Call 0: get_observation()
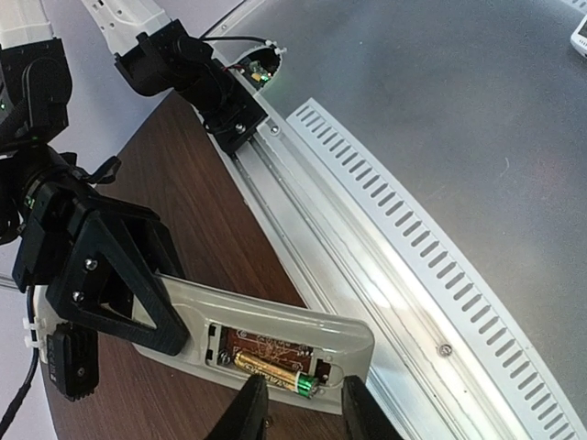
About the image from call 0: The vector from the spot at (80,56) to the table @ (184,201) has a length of 36.0 centimeters.
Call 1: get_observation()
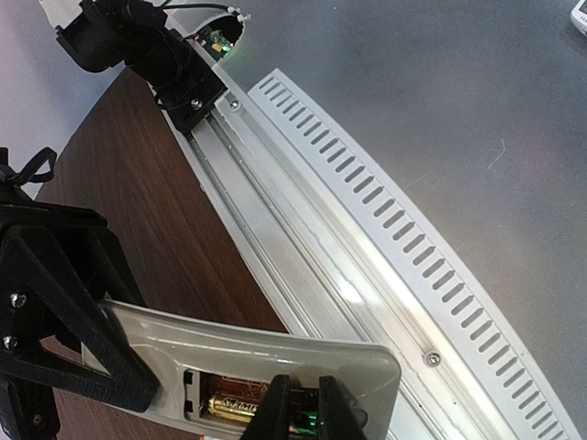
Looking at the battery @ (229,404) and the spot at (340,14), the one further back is the spot at (340,14).
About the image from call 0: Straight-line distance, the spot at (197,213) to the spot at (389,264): 23.4 centimeters.
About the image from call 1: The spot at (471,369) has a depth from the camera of 17.2 centimeters.
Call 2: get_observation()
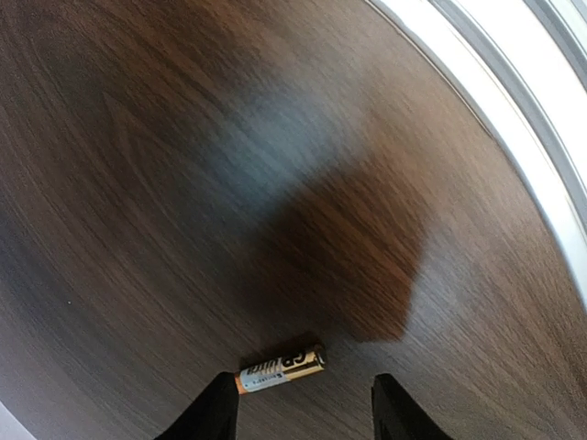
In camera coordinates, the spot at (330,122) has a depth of 8.6 centimeters.
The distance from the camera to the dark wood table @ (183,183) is 10.0 centimeters.
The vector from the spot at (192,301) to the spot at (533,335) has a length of 14.0 centimeters.
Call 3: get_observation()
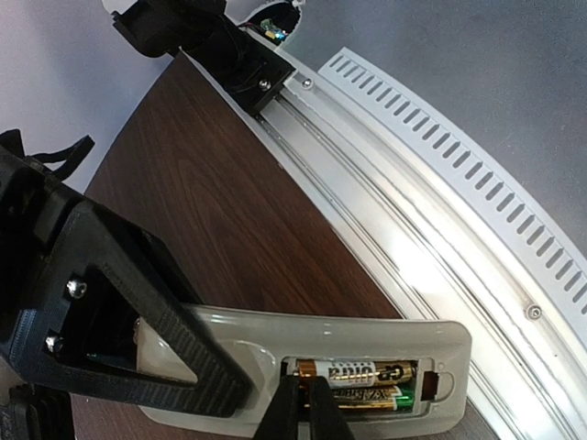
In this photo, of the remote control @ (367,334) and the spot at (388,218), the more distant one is the spot at (388,218).
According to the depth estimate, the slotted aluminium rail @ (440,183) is 21.2 centimeters from the camera.
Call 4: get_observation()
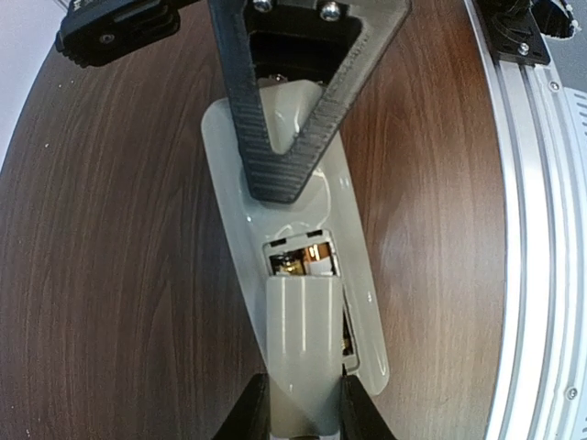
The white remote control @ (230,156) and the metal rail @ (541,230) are 23.3 centimeters apart.
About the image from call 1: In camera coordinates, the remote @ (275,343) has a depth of 9.6 centimeters.
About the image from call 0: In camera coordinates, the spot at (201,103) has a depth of 35.2 centimeters.
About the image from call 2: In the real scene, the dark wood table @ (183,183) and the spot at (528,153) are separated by 11.4 centimeters, point to point.
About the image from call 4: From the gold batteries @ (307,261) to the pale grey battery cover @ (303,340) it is 2.7 centimeters.
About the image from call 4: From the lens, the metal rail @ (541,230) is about 19.3 centimeters away.
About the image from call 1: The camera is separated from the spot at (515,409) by 15.3 centimeters.
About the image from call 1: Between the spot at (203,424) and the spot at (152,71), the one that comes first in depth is the spot at (203,424).
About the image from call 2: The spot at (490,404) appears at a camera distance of 11.1 centimeters.
